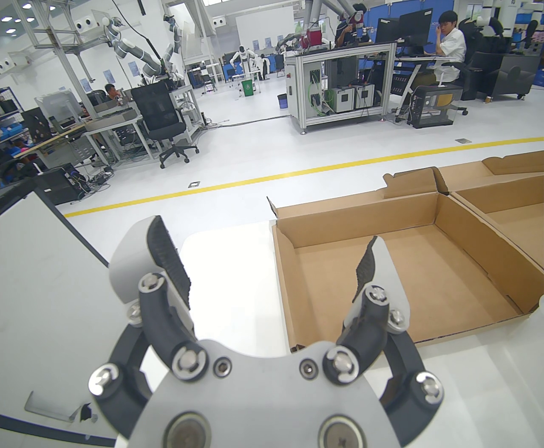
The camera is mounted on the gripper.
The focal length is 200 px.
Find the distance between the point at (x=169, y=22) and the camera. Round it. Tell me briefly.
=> The depth is 10 ft.
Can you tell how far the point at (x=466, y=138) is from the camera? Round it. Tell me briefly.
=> Maybe 7 ft.
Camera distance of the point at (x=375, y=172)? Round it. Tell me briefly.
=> Looks like 6 ft.
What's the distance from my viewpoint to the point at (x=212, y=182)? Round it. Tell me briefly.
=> 7 ft.
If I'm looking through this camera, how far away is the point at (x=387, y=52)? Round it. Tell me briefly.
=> Close to 8 ft.
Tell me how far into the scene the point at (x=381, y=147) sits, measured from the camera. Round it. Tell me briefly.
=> About 7 ft.
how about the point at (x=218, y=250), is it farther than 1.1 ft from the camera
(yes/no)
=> Yes
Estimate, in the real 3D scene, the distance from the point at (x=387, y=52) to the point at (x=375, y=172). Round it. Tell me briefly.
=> approx 6 ft
